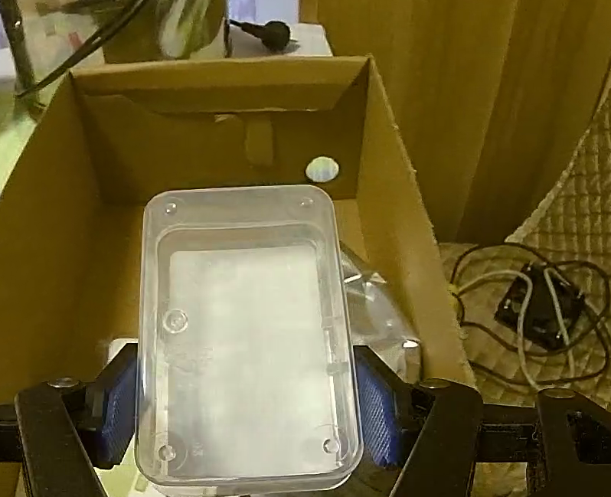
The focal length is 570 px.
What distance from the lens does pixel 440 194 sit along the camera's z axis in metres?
0.949

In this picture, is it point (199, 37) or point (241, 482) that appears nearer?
point (241, 482)

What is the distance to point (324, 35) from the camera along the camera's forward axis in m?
0.671

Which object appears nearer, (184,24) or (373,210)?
(373,210)

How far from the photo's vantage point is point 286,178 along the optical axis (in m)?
0.443

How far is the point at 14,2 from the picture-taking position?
43.7 centimetres

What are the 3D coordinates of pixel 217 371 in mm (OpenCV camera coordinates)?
(-21, 30, 135)

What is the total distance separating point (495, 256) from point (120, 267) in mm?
625

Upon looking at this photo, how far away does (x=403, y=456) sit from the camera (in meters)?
0.097

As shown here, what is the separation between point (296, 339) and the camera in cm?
14.0

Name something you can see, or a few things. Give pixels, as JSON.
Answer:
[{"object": "clear plastic box", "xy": [246, 338]}]

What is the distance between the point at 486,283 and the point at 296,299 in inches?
28.71

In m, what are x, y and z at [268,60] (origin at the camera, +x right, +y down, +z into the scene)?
(-0.023, -0.124, 0.363)

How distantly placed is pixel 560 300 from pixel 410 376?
0.628m

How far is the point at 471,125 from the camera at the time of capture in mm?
850

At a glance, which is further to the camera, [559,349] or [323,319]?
[559,349]

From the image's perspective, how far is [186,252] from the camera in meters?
0.154

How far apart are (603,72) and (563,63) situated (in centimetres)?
8.6
